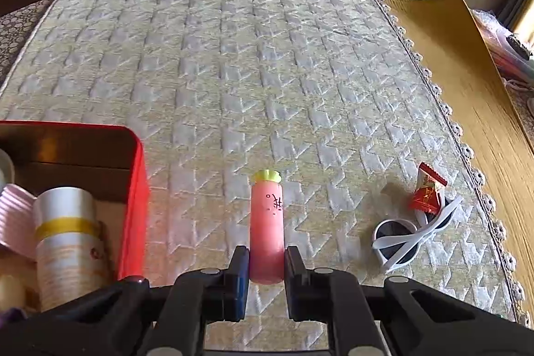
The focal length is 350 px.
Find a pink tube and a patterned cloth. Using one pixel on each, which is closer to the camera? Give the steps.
Pink tube: at (266, 234), depth ≈ 14.4 cm
Patterned cloth: at (224, 73), depth ≈ 34.8 cm
Depths: 14.4 < 34.8
Closer to the camera: pink tube
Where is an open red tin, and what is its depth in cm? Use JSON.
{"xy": [132, 197], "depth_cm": 19.0}
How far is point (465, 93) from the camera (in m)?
0.439
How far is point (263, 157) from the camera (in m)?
0.299
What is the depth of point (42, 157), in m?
0.232
